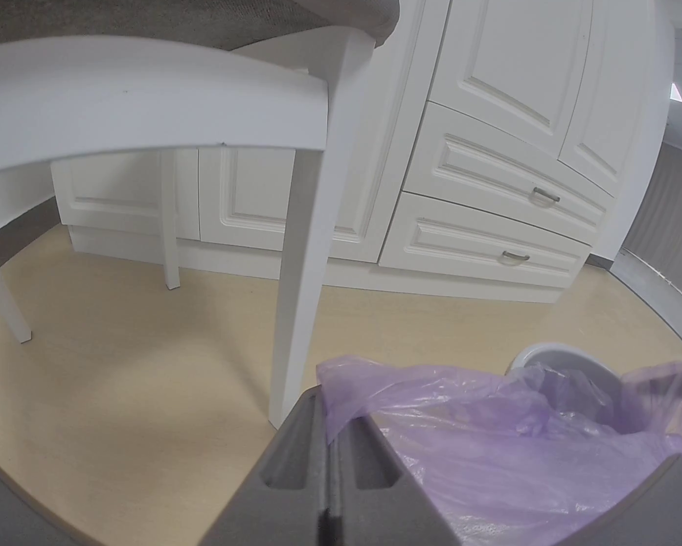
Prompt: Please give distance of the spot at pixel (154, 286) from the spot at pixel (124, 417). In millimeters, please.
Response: 300 mm.

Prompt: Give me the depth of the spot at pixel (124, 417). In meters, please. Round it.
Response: 0.24 m.

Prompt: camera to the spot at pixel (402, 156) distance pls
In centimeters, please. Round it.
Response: 45 cm.

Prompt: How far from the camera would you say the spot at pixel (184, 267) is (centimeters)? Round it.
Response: 54 cm.

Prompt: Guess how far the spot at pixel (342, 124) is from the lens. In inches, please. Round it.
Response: 5 in.

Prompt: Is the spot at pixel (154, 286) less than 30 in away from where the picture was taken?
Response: Yes.

